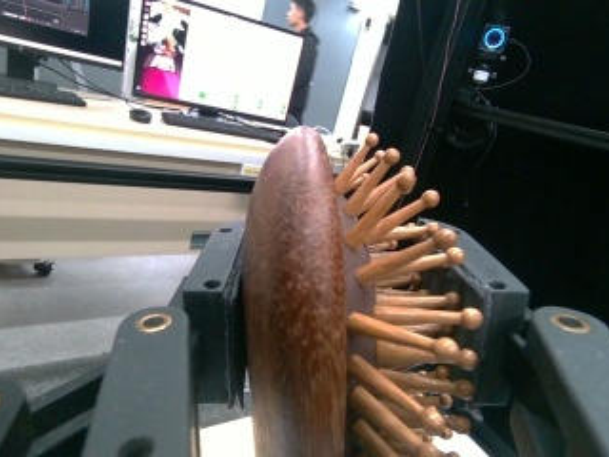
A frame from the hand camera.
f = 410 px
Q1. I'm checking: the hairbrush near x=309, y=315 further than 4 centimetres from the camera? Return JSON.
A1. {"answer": true}

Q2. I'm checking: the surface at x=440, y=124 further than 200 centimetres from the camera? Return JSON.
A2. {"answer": false}

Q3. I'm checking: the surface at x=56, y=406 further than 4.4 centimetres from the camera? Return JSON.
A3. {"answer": true}

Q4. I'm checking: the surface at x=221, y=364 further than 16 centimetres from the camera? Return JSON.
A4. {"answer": false}

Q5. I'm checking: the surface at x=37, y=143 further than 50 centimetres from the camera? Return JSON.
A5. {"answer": true}

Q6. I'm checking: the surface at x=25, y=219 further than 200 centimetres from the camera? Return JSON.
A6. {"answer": false}

